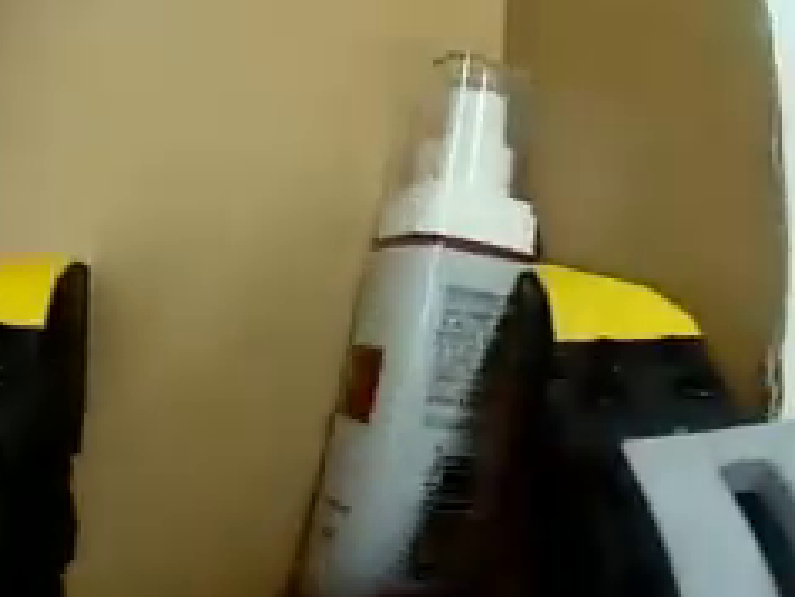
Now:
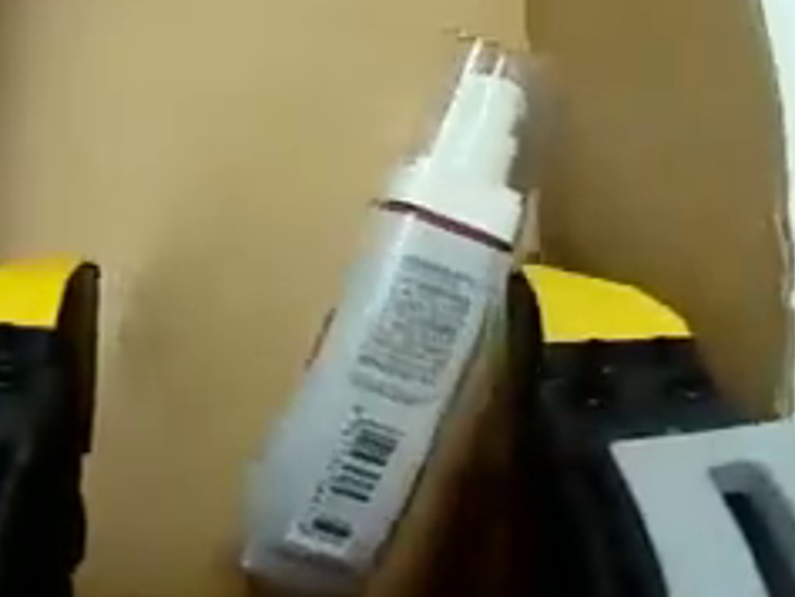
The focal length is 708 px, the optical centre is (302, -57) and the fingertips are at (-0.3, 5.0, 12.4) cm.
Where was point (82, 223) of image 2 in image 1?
[37, 218]
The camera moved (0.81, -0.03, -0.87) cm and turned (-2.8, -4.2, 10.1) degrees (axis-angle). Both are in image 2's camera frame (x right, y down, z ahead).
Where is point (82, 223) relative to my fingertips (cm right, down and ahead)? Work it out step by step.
In image 1: (37, 218)
Lens distortion: too large to triangulate
Estimated depth ≈ 14.7 cm
Right of the camera ≈ -5.0 cm
Down from the camera ≈ 6.4 cm
From the fingertips = (right, down, depth) - fingertips = (-5.0, 6.4, 14.7) - (-0.3, 5.0, 12.4) = (-4.7, 1.4, 2.3) cm
Is that point where the fingertips would close? no
